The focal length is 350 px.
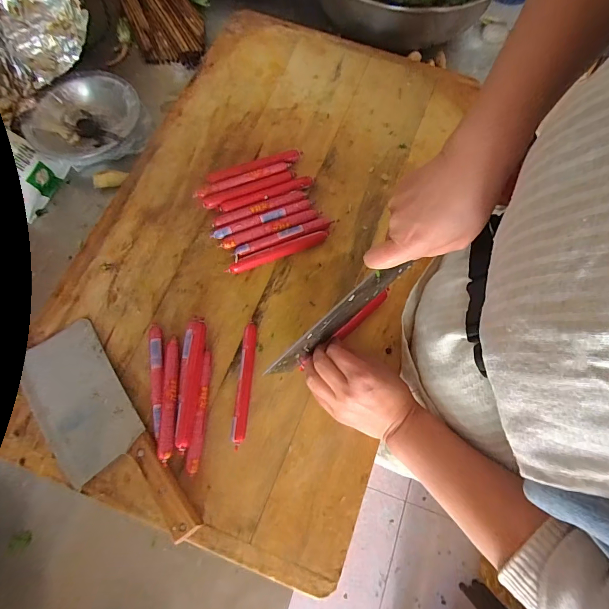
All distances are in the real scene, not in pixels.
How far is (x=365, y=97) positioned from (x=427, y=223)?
0.39 metres

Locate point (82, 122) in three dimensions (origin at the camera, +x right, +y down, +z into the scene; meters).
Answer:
(-0.378, -0.311, 0.600)

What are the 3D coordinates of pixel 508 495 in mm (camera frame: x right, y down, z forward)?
(168, 157, 290)

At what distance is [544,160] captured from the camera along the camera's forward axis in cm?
19.0

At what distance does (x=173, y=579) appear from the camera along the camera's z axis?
0.41 m

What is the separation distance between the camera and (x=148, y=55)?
2.102 feet

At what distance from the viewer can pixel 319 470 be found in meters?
0.39

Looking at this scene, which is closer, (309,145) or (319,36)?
(309,145)

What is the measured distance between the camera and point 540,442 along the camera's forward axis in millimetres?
174

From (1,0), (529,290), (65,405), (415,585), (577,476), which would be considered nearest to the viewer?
(577,476)

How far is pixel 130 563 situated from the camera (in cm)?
40.9

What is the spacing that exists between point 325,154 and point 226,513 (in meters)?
0.49

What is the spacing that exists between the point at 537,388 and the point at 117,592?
1.624ft

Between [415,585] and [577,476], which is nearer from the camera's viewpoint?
[577,476]

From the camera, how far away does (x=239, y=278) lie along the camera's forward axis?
46.1cm

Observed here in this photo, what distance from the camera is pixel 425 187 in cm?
28.8

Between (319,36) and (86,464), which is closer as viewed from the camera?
(86,464)

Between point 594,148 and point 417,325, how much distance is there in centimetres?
26.0

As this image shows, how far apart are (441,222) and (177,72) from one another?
0.61 meters

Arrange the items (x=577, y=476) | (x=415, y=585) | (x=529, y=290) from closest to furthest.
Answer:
(x=577, y=476) → (x=529, y=290) → (x=415, y=585)

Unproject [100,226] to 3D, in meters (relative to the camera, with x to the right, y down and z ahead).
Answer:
(-0.276, -0.106, 0.478)

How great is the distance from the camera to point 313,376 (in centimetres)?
37.4

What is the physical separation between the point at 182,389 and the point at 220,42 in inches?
22.83
